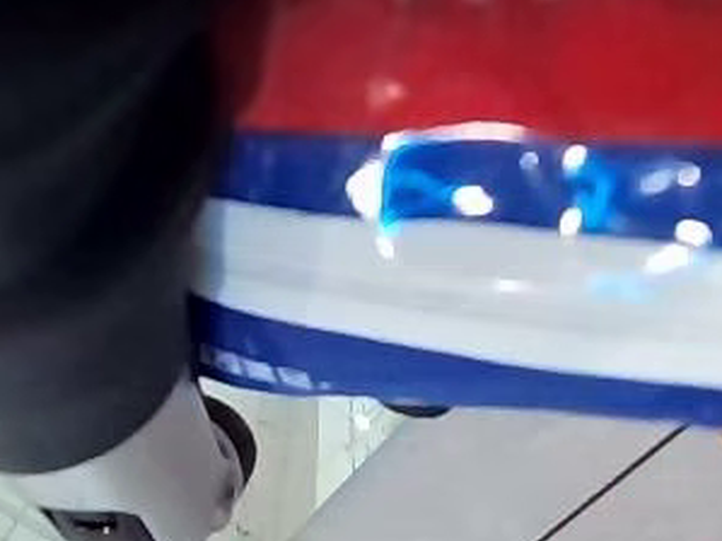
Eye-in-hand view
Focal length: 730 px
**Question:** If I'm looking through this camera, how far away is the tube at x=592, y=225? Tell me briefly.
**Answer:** Roughly 7.8 cm.

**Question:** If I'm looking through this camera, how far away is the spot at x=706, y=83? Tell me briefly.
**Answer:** Roughly 9.4 cm.

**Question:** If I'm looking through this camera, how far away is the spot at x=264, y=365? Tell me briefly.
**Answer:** Roughly 10.8 cm.

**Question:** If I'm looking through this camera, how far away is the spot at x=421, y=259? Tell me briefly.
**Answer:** Roughly 8.6 cm.

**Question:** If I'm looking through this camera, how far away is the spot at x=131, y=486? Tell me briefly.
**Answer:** Roughly 12.1 cm.

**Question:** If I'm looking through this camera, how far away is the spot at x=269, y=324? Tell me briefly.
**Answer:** Roughly 10.2 cm.

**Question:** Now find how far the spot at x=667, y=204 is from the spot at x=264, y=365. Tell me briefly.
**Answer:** About 5.6 cm.

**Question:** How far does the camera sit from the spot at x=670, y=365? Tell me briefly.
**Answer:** Close to 8.3 cm.

